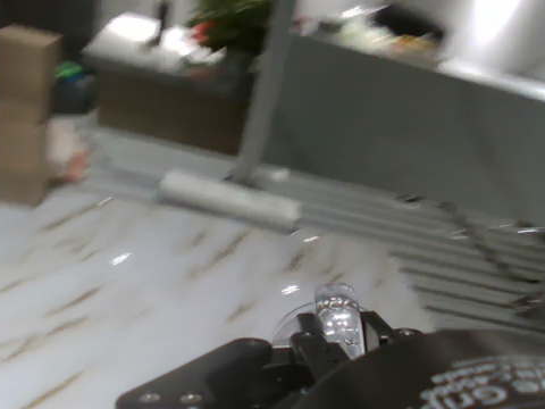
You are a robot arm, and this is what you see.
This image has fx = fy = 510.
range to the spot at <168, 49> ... 2.31 m
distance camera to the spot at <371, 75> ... 1.90 m
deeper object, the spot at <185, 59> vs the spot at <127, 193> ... The spot at <185, 59>
